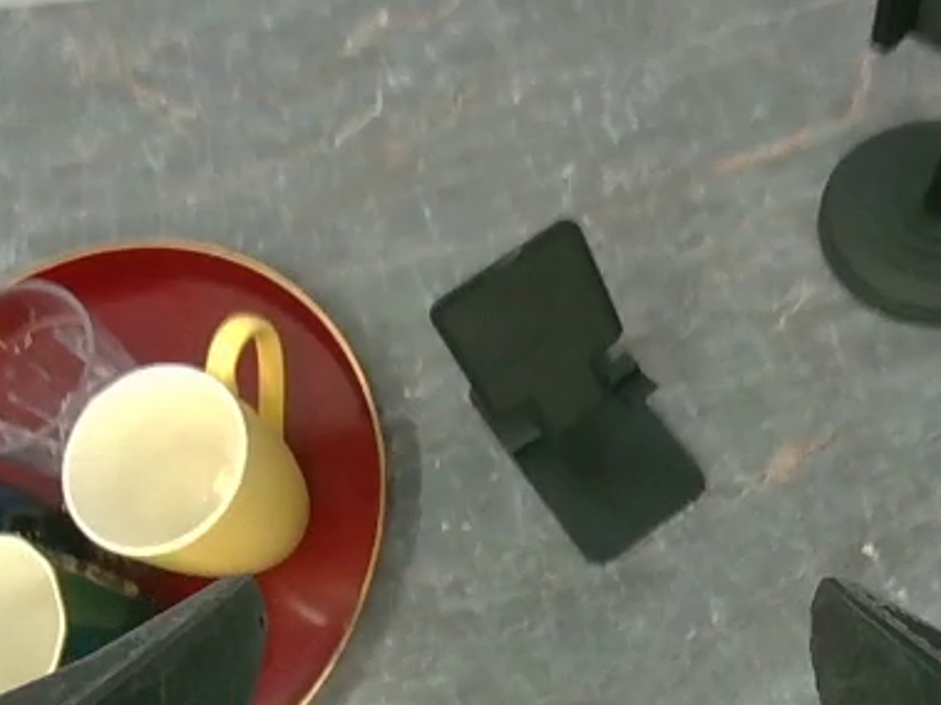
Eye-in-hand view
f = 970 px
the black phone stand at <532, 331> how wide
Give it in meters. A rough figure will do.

~0.07 m

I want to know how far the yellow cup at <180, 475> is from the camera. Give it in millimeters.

~396 mm

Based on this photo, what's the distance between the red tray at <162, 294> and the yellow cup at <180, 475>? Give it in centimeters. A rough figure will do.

~19 cm

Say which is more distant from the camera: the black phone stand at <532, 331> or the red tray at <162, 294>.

The red tray

